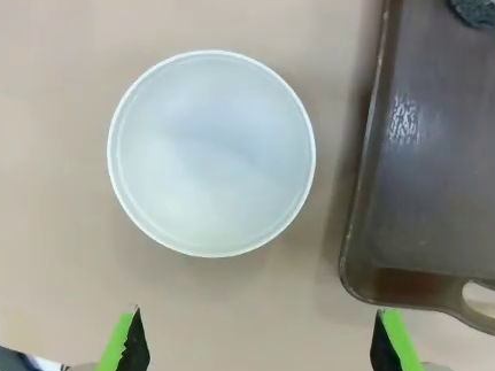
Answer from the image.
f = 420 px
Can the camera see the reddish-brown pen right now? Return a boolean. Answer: False
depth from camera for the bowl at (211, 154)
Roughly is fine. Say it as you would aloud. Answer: Twenty-six centimetres
